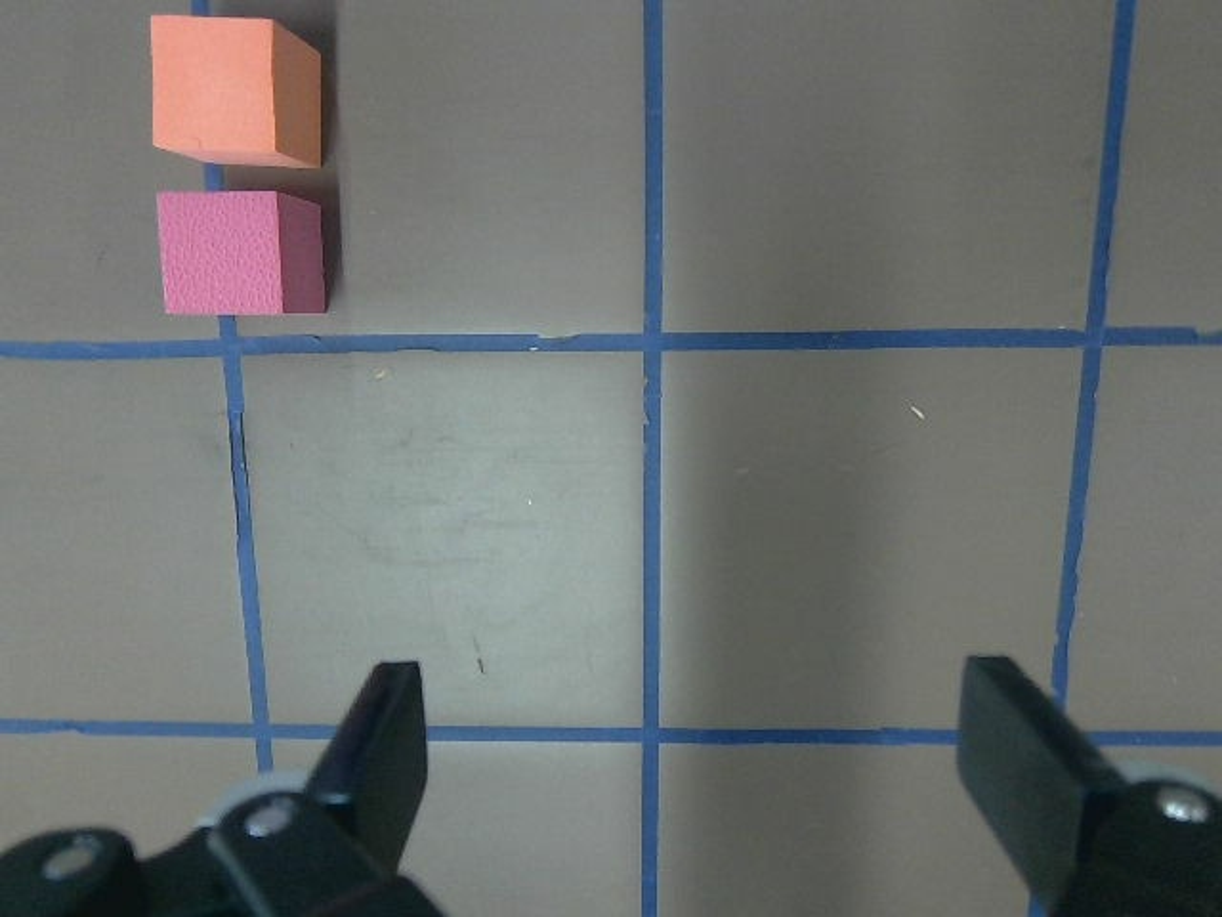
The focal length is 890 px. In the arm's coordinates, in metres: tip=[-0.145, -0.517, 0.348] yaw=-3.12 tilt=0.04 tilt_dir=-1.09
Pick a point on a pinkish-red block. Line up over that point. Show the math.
Pinkish-red block: pixel (239, 249)
Spot straight below the gripper: (673, 420)
Offset right in the picture ≈ -0.213 m
Offset up in the picture ≈ 0.095 m
Picture right, in the arm's axes = (cos(yaw), sin(yaw)) = (cos(-3.12), sin(-3.12)) = (-1.000, -0.022)
Picture up, in the arm's axes = (-sin(yaw), cos(yaw)) = (0.022, -1.000)
Move = offset right × picture right + offset up × picture up = -0.213 × (-1.000, -0.022) + 0.095 × (0.022, -1.000) = (0.215, -0.090) m
Target = tip + move = (-0.145, -0.517) + (0.215, -0.090) = (0.070, -0.607) m
Length of the move = √(0.215² + (-0.090)²) = 0.233 m
Lined up before moving (within 0.02 m)? 0.233 ≥ 0.02, so no
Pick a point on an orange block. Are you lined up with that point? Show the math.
Orange block: pixel (235, 81)
Spot straight below the gripper: (673, 420)
Offset right in the picture ≈ -0.207 m
Offset up in the picture ≈ 0.174 m
Picture right, in the arm's axes = (cos(yaw), sin(yaw)) = (cos(-3.12), sin(-3.12)) = (-1.000, -0.022)
Picture up, in the arm's axes = (-sin(yaw), cos(yaw)) = (0.022, -1.000)
Move = offset right × picture right + offset up × picture up = -0.207 × (-1.000, -0.022) + 0.174 × (0.022, -1.000) = (0.211, -0.169) m
Target = tip + move = (-0.145, -0.517) + (0.211, -0.169) = (0.066, -0.686) m
Length of the move = √(0.211² + (-0.169)²) = 0.270 m
Lined up (within 0.02 m)? 0.270 ≥ 0.02, so no
